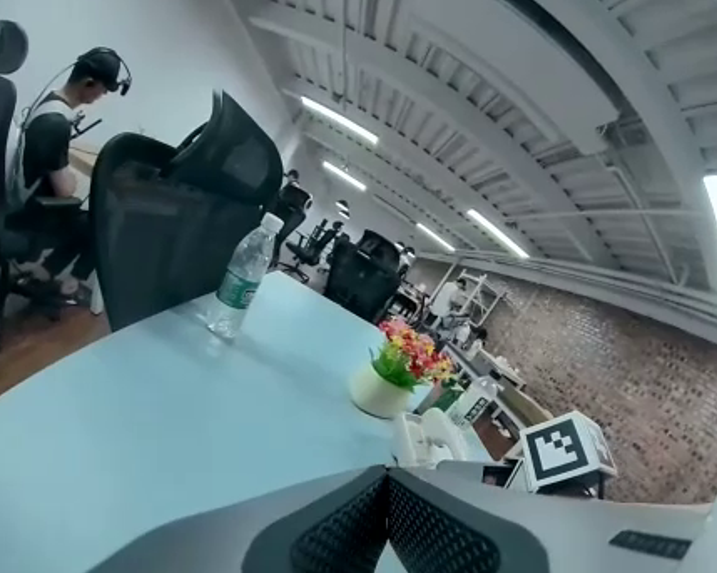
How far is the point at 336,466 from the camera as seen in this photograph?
0.29 meters

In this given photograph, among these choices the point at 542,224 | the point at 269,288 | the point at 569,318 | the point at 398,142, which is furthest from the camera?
the point at 398,142

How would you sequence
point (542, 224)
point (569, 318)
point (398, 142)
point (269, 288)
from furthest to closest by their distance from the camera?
point (398, 142)
point (542, 224)
point (569, 318)
point (269, 288)

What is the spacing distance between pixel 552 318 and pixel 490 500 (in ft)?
13.98

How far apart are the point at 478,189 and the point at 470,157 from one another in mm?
774

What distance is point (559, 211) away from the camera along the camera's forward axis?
2450mm

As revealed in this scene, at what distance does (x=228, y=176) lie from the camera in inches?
19.24

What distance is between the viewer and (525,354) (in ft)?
10.72

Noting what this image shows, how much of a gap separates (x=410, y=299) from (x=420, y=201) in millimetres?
2100

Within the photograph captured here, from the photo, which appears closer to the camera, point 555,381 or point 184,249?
point 184,249

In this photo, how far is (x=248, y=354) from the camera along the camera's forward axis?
425mm

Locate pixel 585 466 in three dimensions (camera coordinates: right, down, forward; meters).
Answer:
(0.196, 0.148, 0.129)

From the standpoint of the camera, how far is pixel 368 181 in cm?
511.2

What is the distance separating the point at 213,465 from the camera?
20.7 centimetres

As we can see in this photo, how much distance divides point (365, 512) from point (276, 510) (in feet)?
0.11

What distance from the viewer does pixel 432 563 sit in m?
0.05

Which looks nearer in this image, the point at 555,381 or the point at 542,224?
the point at 555,381

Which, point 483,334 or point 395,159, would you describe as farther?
point 395,159

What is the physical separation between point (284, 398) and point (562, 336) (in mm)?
3900

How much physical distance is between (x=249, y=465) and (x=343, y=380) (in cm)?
30.0

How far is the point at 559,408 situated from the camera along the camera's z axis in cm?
229.2

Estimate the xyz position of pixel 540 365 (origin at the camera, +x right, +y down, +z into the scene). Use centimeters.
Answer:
(259.7, 103.6, 292.1)

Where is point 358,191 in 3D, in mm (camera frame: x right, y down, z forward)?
(-21, -1971, 5236)
